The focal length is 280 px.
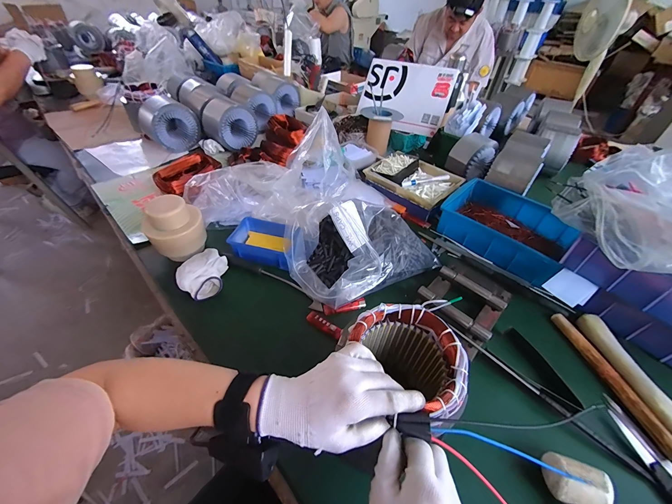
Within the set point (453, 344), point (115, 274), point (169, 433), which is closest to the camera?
point (453, 344)

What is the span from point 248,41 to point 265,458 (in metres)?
2.225

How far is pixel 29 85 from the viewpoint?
156.1cm

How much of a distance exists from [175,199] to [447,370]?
1.942 ft

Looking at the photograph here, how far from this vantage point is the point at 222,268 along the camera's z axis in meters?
0.600

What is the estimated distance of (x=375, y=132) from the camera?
1092 millimetres

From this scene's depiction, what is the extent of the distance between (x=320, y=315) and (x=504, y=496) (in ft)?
1.225

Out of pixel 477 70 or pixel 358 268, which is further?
pixel 477 70

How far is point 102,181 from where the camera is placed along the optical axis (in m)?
0.860

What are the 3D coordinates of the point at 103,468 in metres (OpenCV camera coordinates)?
(-0.824, 0.768, 1.003)

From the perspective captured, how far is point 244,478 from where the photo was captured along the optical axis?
1.839ft

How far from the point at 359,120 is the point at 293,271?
77.9cm

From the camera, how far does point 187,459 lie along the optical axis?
1031 mm

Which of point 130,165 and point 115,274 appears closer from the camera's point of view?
point 130,165

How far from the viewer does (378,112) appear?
103.8 centimetres

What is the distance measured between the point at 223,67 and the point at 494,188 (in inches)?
68.06

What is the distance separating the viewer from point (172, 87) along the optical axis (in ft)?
4.046

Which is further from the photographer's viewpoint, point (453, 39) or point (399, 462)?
point (453, 39)

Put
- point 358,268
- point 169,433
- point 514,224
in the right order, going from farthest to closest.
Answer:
point 169,433 > point 514,224 > point 358,268

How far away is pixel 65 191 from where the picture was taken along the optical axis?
1920mm

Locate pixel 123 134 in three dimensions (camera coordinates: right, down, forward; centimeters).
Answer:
(-86.6, -47.9, 115.2)

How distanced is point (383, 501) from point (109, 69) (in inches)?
101.86

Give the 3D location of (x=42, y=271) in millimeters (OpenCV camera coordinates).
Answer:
(-1810, 122, 1746)
